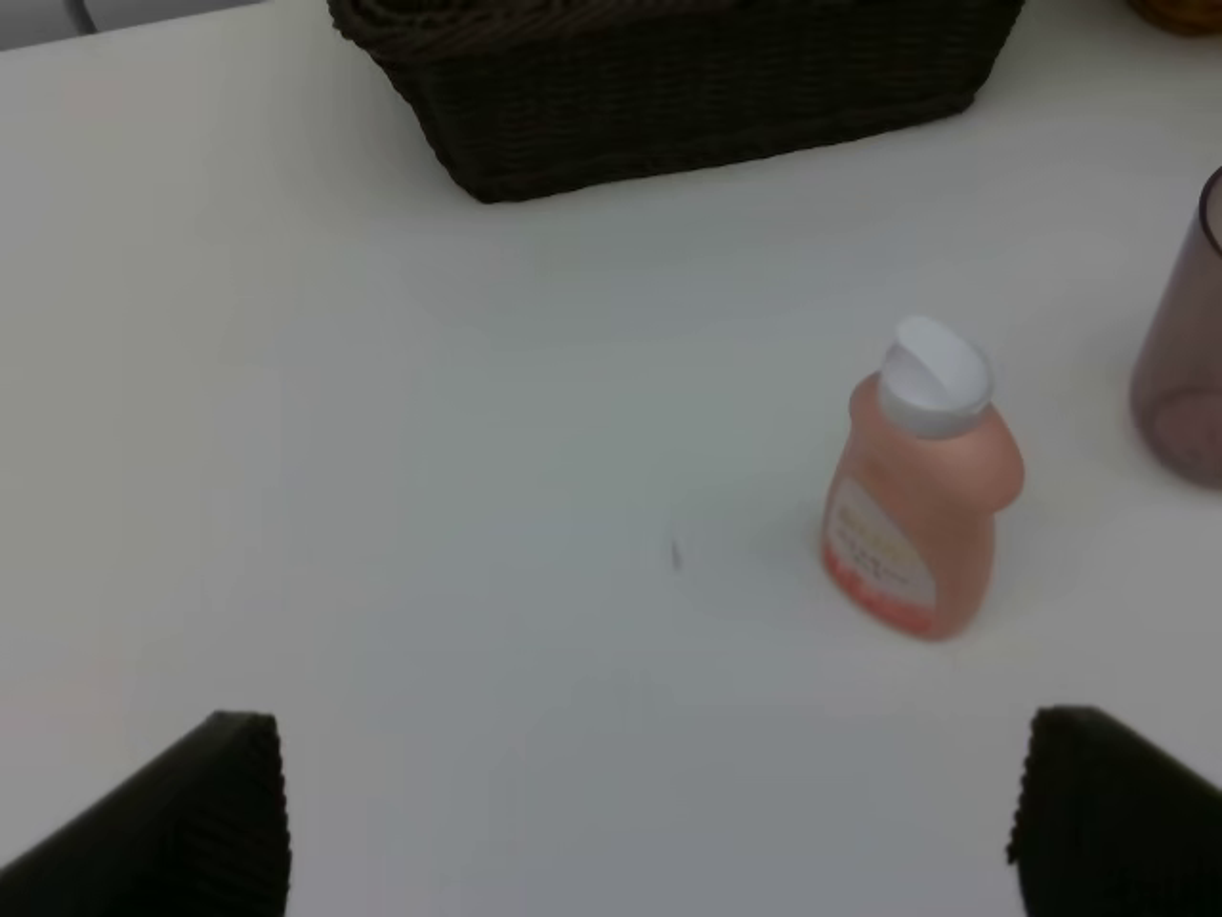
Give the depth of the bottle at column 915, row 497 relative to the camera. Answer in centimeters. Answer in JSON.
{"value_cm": 31.6}
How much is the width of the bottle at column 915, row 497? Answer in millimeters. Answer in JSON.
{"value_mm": 47}
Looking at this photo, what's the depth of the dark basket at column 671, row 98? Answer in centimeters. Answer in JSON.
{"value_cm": 46.0}
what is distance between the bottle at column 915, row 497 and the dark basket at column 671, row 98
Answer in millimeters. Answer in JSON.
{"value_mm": 220}
